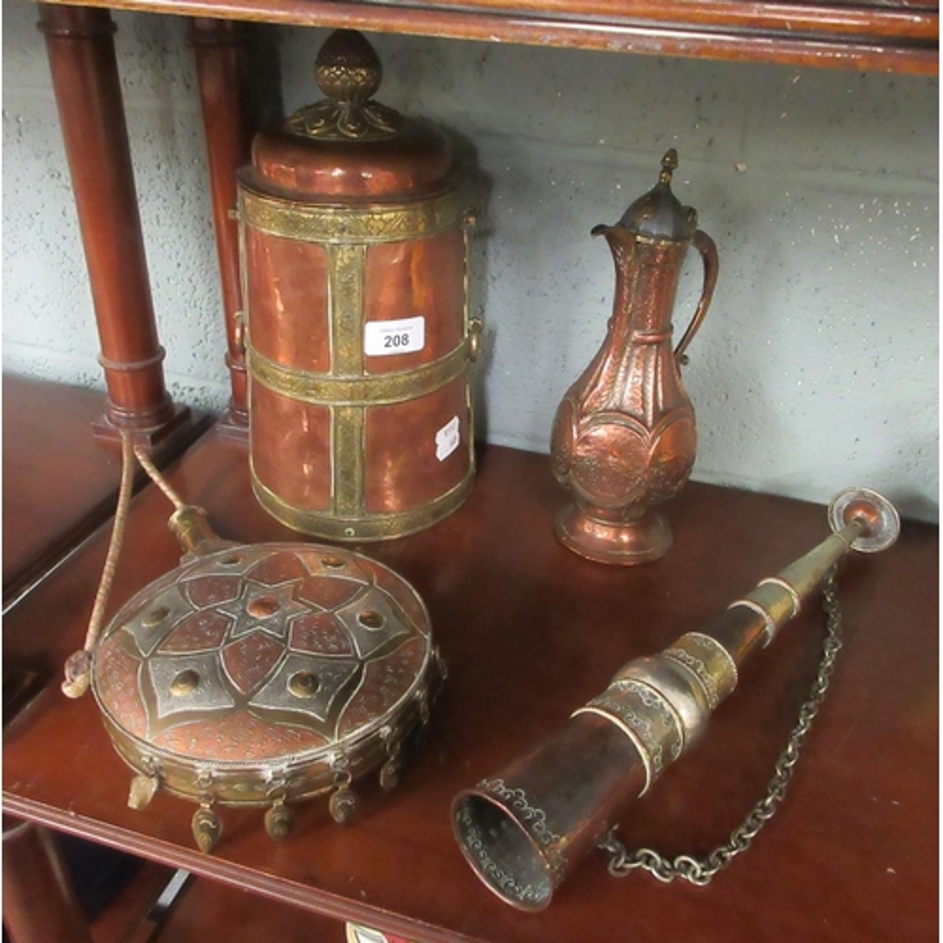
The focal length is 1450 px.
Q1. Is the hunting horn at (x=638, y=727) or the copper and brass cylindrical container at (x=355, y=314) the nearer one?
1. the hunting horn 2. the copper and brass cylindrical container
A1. 1. the hunting horn

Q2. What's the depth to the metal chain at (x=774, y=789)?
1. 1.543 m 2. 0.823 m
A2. 2. 0.823 m

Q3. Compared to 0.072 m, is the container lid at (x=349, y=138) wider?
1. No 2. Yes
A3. 2. Yes

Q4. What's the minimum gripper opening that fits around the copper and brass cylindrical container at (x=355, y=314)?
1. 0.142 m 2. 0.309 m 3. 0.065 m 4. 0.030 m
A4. 1. 0.142 m

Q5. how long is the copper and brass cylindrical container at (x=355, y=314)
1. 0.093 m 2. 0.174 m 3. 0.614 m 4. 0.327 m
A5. 4. 0.327 m

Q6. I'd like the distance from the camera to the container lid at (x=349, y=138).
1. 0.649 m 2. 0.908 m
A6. 2. 0.908 m

